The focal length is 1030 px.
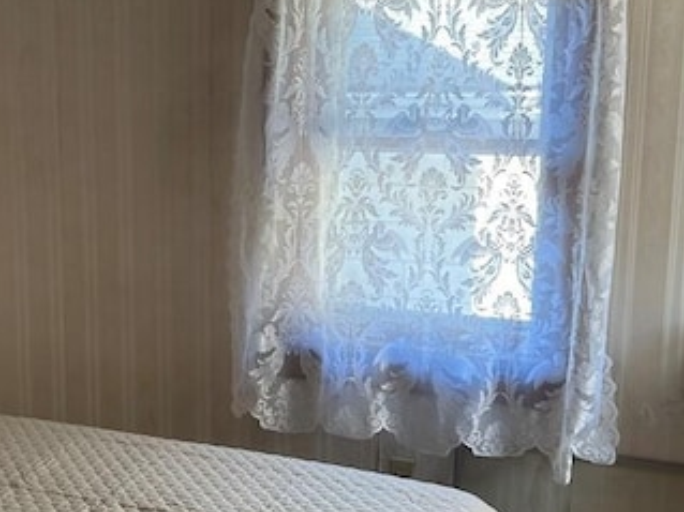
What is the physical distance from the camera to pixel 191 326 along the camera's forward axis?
312cm

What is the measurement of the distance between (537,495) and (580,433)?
30cm

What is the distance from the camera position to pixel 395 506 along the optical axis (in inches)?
88.8

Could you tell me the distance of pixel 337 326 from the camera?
283 centimetres

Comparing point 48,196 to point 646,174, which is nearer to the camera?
point 646,174

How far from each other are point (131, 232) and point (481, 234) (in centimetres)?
109

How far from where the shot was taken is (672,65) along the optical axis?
2.67 m

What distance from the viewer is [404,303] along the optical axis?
2.79 meters

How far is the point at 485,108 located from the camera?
2.67 m

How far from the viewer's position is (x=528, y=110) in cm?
264

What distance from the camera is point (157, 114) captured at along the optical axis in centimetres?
306

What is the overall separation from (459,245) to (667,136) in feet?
1.87

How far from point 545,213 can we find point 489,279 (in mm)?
217

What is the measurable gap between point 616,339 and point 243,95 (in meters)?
1.19

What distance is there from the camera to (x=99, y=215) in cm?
316

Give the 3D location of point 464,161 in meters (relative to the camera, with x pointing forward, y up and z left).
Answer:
(2.69, 0.24, -0.31)

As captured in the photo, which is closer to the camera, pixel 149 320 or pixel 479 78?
pixel 479 78

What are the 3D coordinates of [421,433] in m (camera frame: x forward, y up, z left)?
(2.86, -0.49, -0.21)

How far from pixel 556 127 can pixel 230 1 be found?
99 cm

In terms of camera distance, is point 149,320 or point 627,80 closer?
point 627,80

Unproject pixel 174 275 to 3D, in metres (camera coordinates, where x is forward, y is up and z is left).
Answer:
(3.12, -0.06, 0.51)
